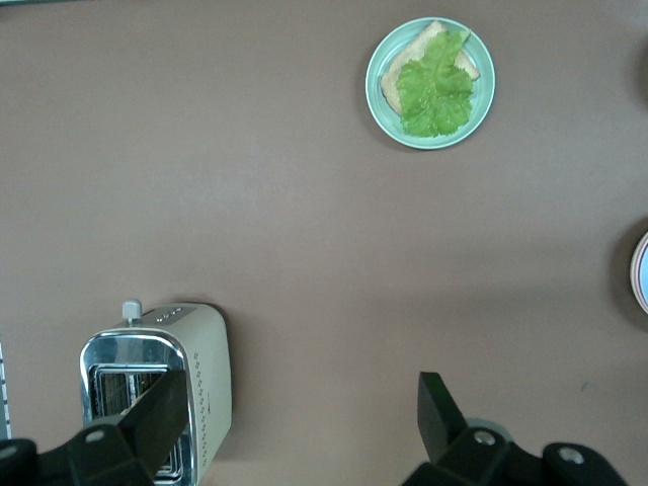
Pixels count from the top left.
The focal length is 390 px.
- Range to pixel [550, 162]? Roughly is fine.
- Close to 25 in.
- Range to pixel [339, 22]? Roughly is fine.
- Close to 25 in.
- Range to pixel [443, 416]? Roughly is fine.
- Close to 5 in.
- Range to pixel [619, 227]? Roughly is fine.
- Close to 25 in.
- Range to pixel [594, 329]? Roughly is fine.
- Close to 25 in.
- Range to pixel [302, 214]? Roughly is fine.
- Close to 26 in.
